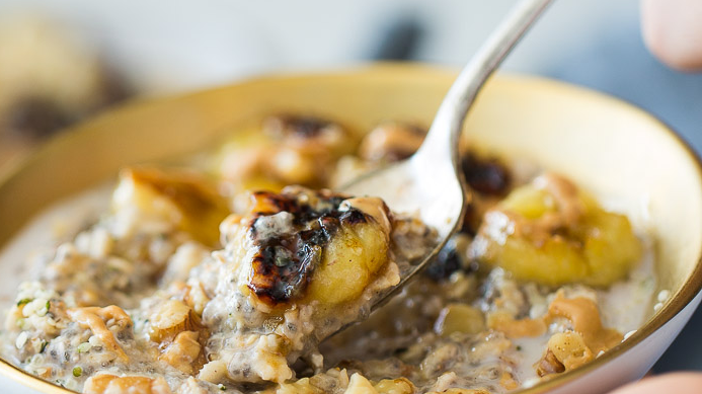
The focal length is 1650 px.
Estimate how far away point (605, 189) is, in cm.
36.5
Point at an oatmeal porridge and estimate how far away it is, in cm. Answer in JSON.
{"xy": [308, 286], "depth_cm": 30.6}
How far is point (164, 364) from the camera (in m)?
0.302
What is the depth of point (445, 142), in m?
0.351
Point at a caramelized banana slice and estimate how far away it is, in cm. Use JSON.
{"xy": [556, 236], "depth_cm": 33.6}
